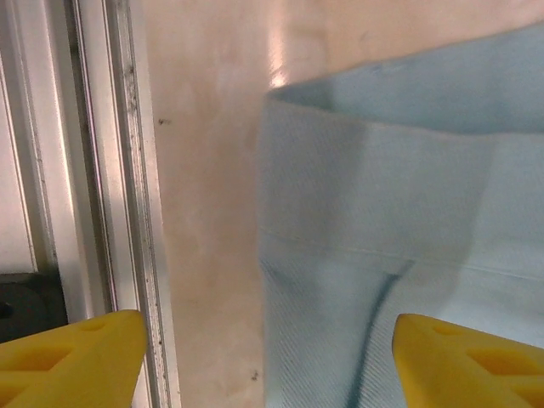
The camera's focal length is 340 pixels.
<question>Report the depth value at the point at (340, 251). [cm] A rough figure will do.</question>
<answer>12</answer>
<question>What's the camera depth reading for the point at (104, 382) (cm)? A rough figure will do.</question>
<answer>7</answer>
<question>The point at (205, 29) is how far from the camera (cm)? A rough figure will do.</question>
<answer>11</answer>
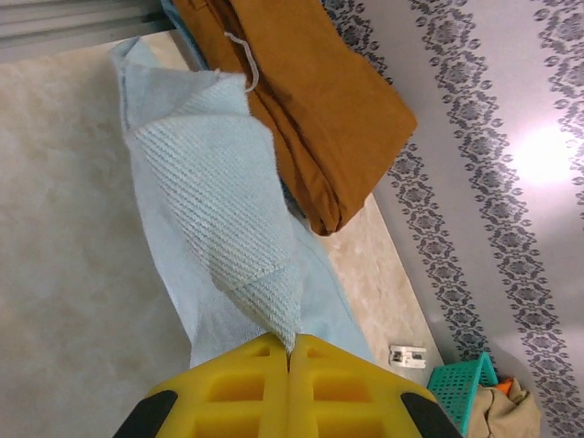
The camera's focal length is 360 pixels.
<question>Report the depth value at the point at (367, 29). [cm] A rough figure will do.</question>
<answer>57</answer>
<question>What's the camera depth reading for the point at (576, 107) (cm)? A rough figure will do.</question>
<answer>49</answer>
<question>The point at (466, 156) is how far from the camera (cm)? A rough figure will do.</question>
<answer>59</answer>
